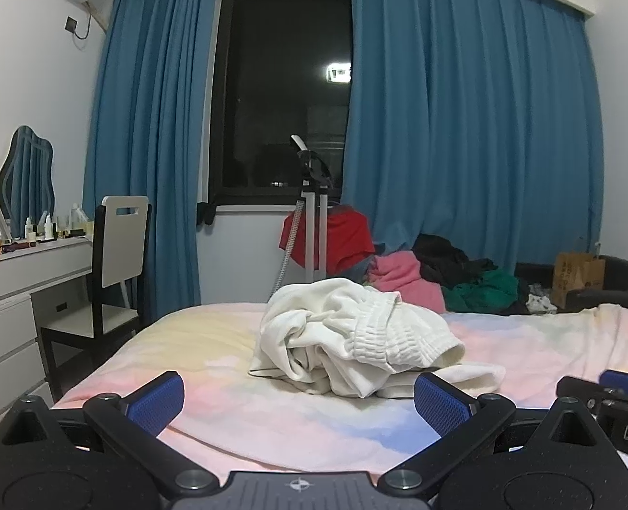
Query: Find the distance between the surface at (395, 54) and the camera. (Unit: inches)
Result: 69.2 in.
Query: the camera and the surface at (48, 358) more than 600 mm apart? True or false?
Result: True.
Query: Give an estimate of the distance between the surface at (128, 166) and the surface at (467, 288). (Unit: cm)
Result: 196.1 cm.
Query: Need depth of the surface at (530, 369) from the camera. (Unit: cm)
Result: 54.7 cm.
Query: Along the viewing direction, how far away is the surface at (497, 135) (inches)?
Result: 69.6 in.
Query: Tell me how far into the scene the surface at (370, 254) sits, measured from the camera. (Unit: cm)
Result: 159.5 cm.
